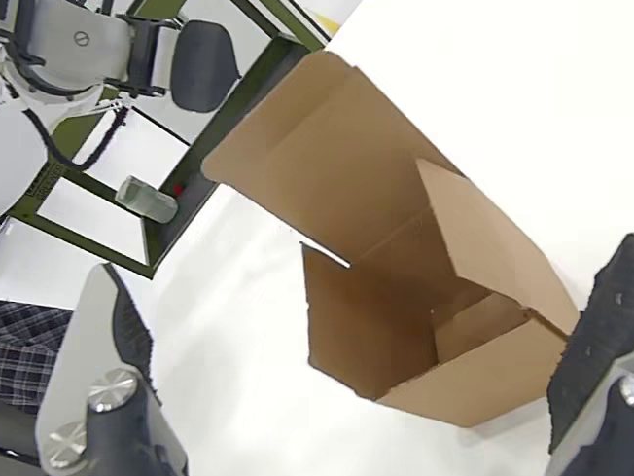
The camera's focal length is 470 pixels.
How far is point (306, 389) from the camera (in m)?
0.360
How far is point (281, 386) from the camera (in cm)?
38.2
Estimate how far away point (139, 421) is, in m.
0.077
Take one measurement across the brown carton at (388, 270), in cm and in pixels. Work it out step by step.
True span ≈ 18.7 cm
Edge pixels: (241, 122), (521, 403)
Apparent span = sqrt((521 - 241)^2 + (403 - 122)^2) = 397 px
